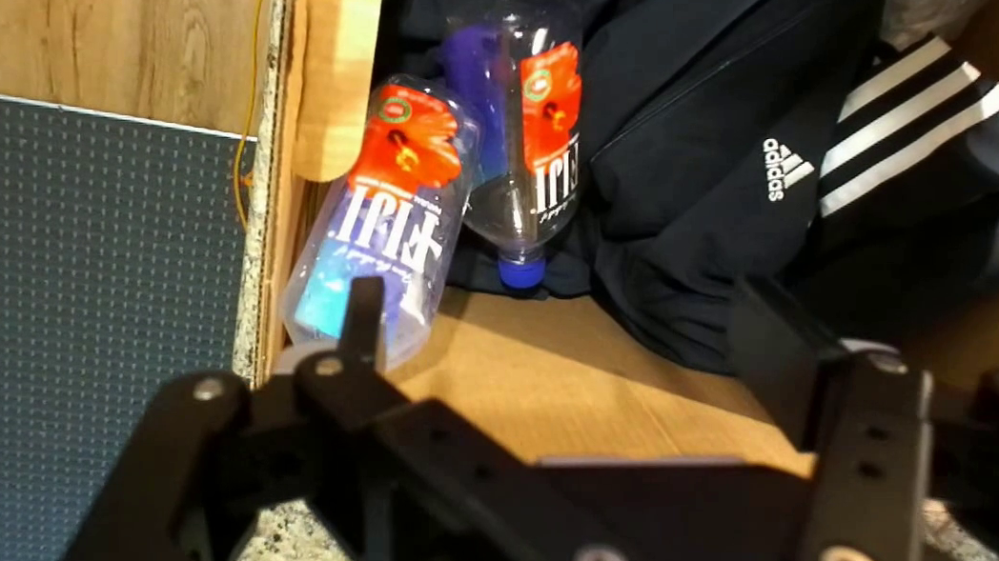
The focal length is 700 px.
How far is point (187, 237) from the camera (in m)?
1.451
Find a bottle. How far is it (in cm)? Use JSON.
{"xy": [388, 224], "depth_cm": 30.2}
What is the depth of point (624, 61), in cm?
38.0
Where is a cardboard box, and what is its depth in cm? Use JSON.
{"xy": [532, 365], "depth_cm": 40.4}
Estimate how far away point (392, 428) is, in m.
0.094
